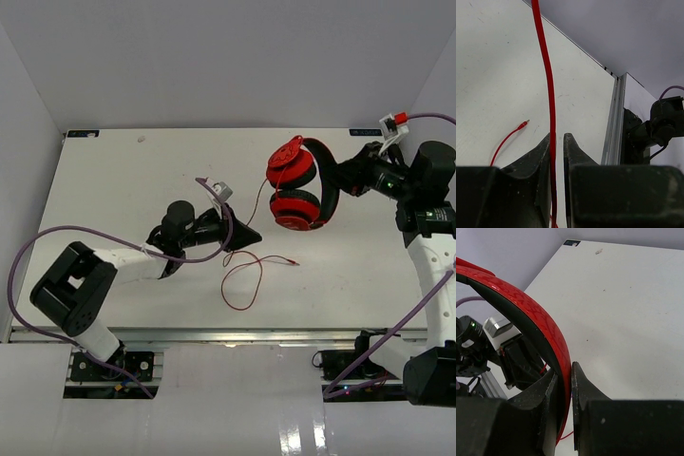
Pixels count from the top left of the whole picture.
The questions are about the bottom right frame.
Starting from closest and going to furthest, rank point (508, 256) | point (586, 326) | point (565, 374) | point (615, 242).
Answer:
point (565, 374)
point (586, 326)
point (615, 242)
point (508, 256)

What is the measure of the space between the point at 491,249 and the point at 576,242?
1.235 feet

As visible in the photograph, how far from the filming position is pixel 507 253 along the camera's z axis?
827 millimetres

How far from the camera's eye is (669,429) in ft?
0.11

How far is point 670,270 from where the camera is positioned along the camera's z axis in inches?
21.03

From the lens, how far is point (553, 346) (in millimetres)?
109

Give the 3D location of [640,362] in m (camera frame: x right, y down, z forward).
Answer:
(0.175, 0.050, 0.458)

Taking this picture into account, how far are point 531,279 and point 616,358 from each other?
25.89 inches

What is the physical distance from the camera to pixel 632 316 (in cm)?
53.1

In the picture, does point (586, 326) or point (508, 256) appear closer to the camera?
point (586, 326)

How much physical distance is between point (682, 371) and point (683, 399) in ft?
0.20

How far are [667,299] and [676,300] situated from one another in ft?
0.07

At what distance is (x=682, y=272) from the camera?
51.1 centimetres

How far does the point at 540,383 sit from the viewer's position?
0.10 meters

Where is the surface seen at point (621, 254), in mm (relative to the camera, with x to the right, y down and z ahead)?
(189, -319, 676)

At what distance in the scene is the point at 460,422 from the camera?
3.4cm

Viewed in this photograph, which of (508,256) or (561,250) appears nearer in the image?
(508,256)
